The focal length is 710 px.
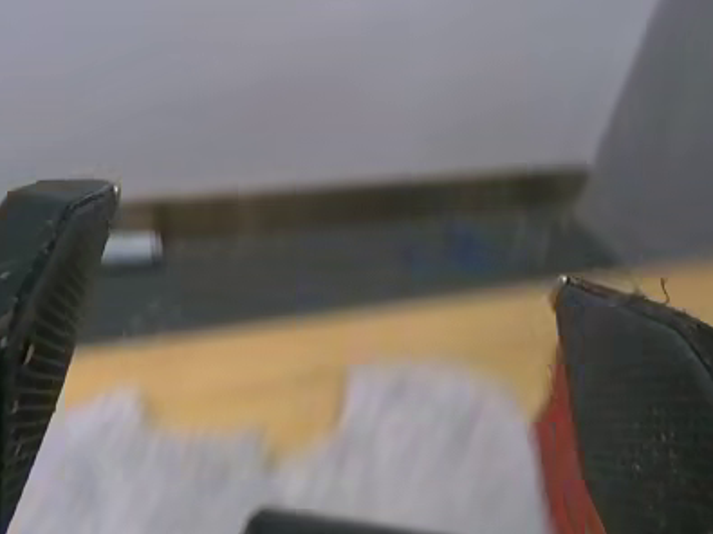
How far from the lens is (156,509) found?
272 mm

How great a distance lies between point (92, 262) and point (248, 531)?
4.3 centimetres

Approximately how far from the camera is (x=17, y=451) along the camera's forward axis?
6.9 cm

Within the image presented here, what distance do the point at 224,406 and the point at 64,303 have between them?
243 mm

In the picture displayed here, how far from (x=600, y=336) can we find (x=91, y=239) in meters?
0.067

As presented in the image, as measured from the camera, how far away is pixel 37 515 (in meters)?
0.269

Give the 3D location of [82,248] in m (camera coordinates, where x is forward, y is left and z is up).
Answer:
(0.080, 0.032, 0.002)

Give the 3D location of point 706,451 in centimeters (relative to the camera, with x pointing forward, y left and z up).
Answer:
(7.7, -3.5, -1.9)

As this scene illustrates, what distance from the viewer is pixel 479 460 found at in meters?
0.289

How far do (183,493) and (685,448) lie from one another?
0.766 feet

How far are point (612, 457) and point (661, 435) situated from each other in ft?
0.034

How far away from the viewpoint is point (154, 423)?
0.302 m

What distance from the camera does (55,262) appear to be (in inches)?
2.78

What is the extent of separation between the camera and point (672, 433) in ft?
0.268

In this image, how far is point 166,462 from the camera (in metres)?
0.288

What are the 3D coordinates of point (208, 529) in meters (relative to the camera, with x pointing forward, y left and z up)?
(0.268, 0.056, -0.097)

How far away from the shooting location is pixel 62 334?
7.8cm

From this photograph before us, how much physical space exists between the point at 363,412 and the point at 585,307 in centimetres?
21.6
